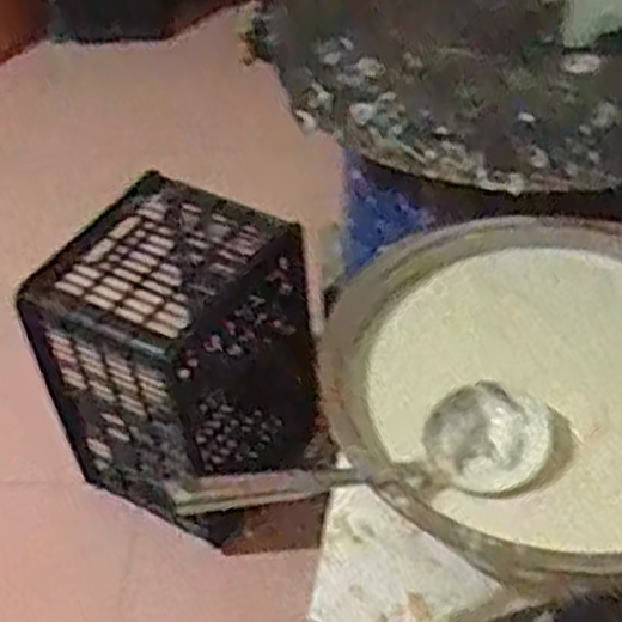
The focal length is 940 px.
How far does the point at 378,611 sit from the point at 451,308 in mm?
297

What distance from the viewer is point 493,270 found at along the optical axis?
3.088ft

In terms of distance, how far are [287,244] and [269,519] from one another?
1.619 ft

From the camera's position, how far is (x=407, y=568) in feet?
2.848

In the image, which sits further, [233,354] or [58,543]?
[58,543]

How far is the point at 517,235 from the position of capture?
95.1 cm

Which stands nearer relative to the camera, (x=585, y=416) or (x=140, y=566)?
(x=585, y=416)

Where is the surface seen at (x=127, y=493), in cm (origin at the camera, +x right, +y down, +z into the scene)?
(-32.5, 32.3, 164.8)

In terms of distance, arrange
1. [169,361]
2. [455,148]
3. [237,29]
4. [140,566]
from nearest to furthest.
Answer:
[455,148] → [237,29] → [169,361] → [140,566]

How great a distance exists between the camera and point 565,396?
0.863 m

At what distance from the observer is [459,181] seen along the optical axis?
0.974 meters

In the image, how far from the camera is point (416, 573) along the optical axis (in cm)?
86.4

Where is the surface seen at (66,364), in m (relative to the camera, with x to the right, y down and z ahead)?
(-0.369, 0.081, 1.409)

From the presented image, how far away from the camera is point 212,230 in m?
1.383

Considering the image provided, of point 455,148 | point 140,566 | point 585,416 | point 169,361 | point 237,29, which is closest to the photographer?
point 585,416

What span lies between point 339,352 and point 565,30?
1.346 ft

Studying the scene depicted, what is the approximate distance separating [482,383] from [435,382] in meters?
0.043

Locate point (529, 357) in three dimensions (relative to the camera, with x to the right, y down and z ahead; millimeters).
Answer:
(205, 43, 887)

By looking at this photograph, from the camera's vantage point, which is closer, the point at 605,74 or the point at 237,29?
the point at 605,74

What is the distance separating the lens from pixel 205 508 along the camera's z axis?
1.630m

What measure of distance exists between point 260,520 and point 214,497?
0.094 metres

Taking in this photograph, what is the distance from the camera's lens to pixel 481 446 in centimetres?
84.2

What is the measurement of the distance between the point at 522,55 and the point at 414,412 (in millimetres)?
408
